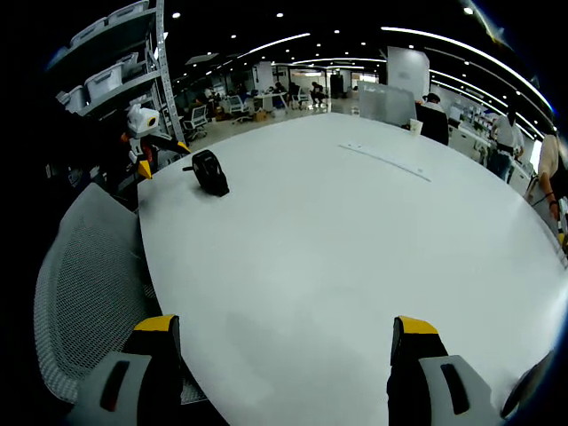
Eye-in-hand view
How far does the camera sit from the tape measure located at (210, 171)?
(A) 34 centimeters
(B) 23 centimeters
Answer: (A)
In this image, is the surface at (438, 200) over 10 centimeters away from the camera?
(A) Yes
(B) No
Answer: (A)
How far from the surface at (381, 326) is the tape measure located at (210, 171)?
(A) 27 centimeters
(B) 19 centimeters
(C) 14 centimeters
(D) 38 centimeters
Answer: (D)
